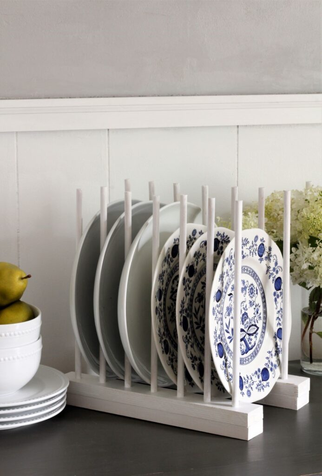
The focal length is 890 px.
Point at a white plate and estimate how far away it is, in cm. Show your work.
Position in the image: (143, 289)
Edges: (136, 372), (161, 207)
Size in pixels = sqrt((161 - 136)**2 + (372 - 207)**2) = 167 px
Actual size ~ 25.2 cm
Depth = focal length * actual size / size in pixels = 890 * 25.2 / 167 = 134.3 cm
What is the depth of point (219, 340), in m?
1.292
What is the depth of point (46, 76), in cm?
144.7
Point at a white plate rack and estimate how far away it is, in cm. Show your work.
Position in the image: (177, 399)
Edges: (186, 427), (203, 185)
Size in pixels = sqrt((203 - 186)**2 + (427 - 185)**2) = 243 px
Actual size ~ 36.3 cm
Depth = focal length * actual size / size in pixels = 890 * 36.3 / 243 = 133.0 cm
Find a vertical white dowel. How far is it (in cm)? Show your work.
Position in the image: (237, 305)
Edges: (234, 405), (240, 200)
Size in pixels = sqrt((240 - 234)**2 + (405 - 200)**2) = 205 px
Actual size ~ 29.5 cm
Depth = focal length * actual size / size in pixels = 890 * 29.5 / 205 = 128.1 cm
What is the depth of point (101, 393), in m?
1.366
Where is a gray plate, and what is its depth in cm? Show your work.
Position in the image: (112, 285)
Edges: (112, 370), (134, 205)
Size in pixels = sqrt((134 - 112)**2 + (370 - 205)**2) = 166 px
Actual size ~ 25.5 cm
Depth = focal length * actual size / size in pixels = 890 * 25.5 / 166 = 136.7 cm
